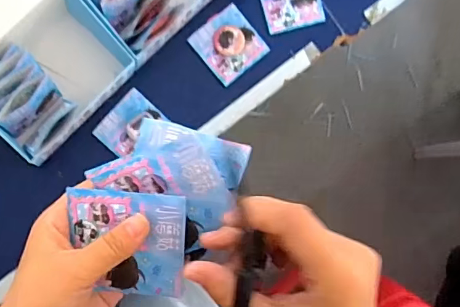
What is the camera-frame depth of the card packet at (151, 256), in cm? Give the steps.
Opposite edges: (70, 241), (185, 241)
Physical span parallel to the image plane ≈ 6.8 cm
Span in pixels = 185 - 70 = 115 px
Focal length ≈ 460 px
Depth = focal length · physical span / span in pixels = 460 · 6.8 / 115 = 27.2 cm
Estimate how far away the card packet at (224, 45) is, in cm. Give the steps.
Opposite edges: (209, 19), (249, 68)
Physical span parallel to the image plane ≈ 7.2 cm
Span in pixels = √((249 - 209)² + (68 - 19)²) = 63 px
Depth = focal length · physical span / span in pixels = 460 · 7.2 / 63 = 52.6 cm
